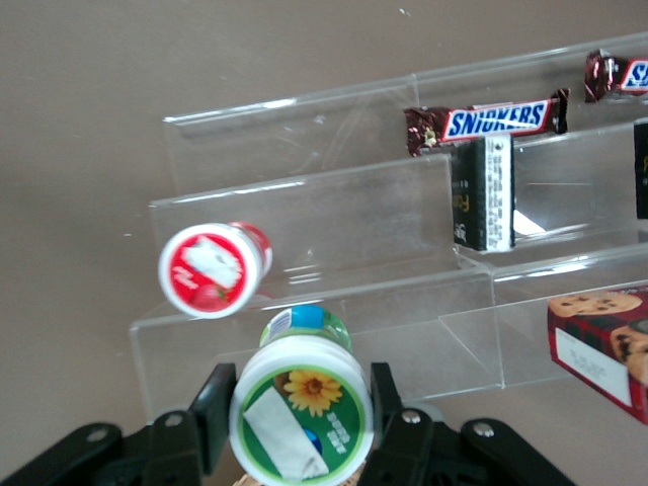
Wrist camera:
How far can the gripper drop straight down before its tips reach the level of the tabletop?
0.239 metres
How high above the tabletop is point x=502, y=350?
0.146 metres
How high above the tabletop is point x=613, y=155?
0.040 metres
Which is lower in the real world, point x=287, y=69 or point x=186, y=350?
point x=287, y=69
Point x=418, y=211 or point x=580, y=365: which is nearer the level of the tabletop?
point x=418, y=211
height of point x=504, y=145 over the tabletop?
0.143 metres
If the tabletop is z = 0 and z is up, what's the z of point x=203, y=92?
0.000 metres
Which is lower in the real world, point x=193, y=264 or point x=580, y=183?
point x=580, y=183
